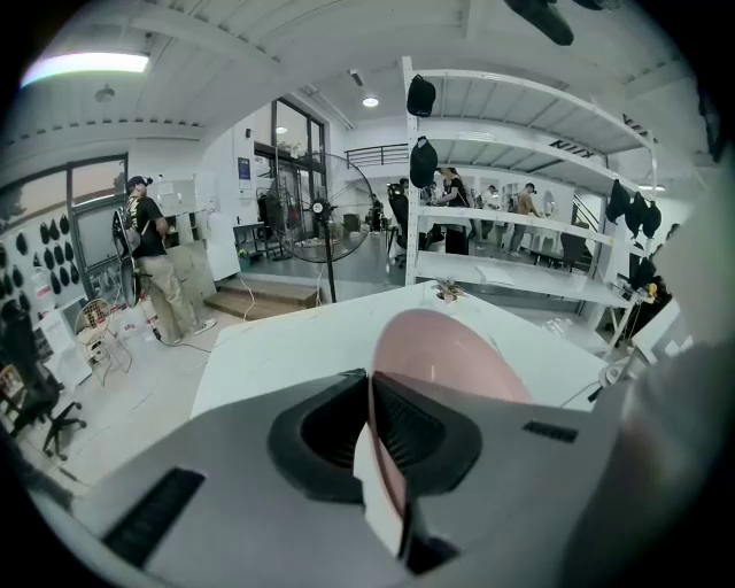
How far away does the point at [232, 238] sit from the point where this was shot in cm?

232

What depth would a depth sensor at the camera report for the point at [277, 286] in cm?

207

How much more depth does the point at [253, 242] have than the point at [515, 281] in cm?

230

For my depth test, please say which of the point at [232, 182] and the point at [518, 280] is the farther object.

point at [232, 182]

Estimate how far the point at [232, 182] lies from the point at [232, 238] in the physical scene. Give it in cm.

125

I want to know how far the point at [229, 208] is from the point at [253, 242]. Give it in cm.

84

